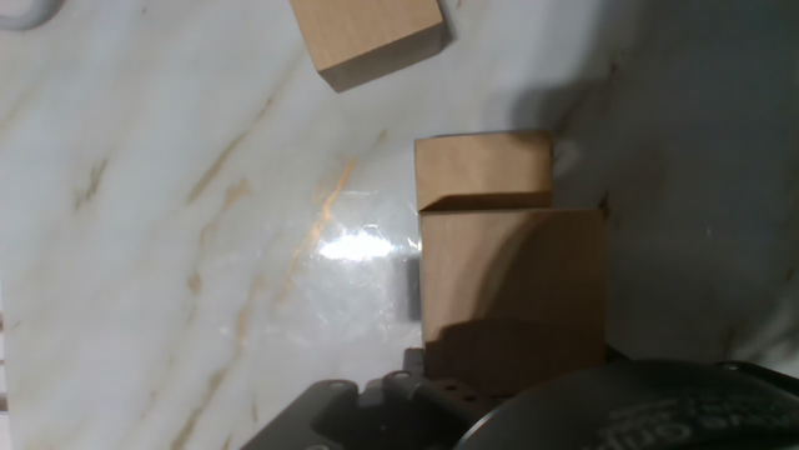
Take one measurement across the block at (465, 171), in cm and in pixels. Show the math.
Physical size ~ 5.6 cm
Edge pixels: (416, 173), (550, 169)
Apparent size = sqrt((550 - 416)**2 + (173 - 169)**2) = 134 px
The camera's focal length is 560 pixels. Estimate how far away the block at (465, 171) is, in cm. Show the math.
Depth = focal length * physical size / apparent size = 560 * 5.6 / 134 = 23.4 cm
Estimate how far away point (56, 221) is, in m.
0.307
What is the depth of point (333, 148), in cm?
29.9
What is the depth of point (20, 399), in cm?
31.2
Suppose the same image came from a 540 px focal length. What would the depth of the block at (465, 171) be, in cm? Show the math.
Depth = focal length * physical size / apparent size = 540 * 5.6 / 134 = 22.6 cm
